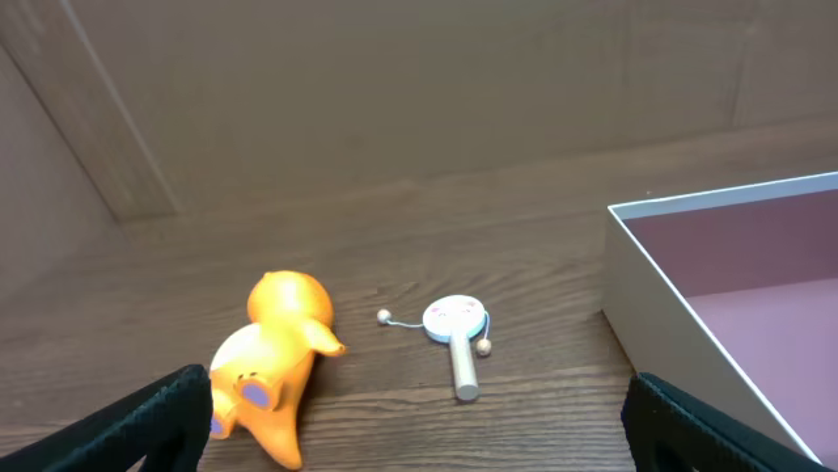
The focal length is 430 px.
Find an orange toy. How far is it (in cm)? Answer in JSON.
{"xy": [259, 369], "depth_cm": 24.3}
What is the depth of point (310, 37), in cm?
51.5
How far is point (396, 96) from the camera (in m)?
0.551
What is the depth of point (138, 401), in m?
0.073
